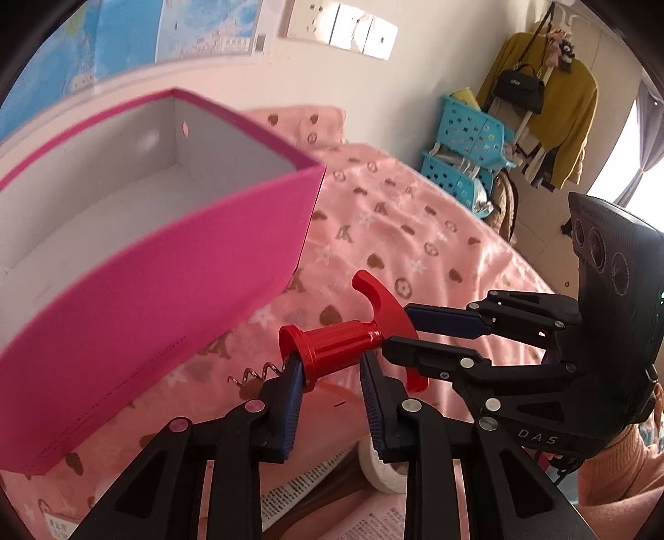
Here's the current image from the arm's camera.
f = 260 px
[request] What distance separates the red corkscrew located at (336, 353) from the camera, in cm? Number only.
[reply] 12.6
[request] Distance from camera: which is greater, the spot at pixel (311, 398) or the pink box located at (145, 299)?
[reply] spot at pixel (311, 398)
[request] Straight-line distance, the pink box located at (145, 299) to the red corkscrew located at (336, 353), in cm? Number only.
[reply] 9.3
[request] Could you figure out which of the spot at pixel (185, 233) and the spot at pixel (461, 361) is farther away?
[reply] spot at pixel (461, 361)
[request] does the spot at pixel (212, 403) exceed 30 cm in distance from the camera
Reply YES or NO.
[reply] NO
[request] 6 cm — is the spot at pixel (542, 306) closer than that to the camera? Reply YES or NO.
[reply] NO
